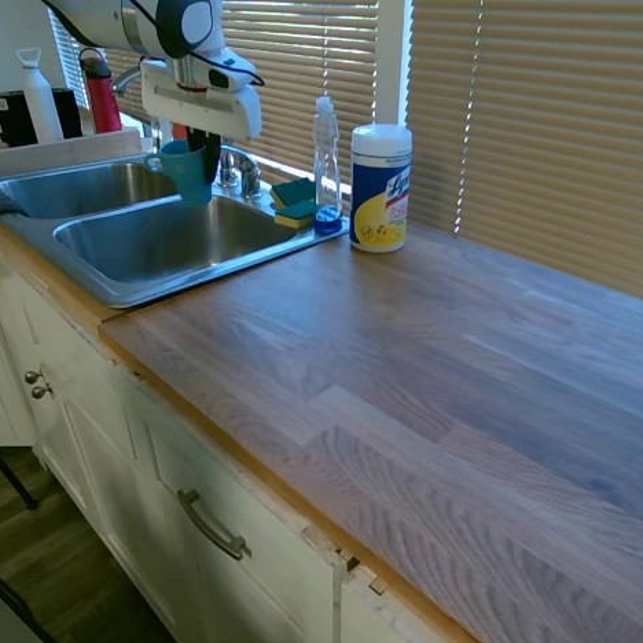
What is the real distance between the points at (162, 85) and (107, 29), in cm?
16.8
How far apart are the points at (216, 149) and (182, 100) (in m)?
0.088
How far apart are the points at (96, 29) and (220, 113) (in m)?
0.197
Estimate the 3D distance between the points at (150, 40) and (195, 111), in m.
0.176
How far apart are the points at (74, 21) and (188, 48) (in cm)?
13.9
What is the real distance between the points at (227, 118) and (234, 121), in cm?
1.2
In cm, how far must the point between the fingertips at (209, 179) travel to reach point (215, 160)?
4.2
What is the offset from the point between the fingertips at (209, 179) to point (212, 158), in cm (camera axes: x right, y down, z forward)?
1.4, -2.2, -4.2
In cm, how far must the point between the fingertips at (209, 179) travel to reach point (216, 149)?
6.2
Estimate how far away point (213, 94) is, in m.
0.795
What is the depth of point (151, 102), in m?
0.858
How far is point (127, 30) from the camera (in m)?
0.660
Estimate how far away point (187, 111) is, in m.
0.842
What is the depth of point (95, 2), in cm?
65.0
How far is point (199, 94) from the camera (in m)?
0.816
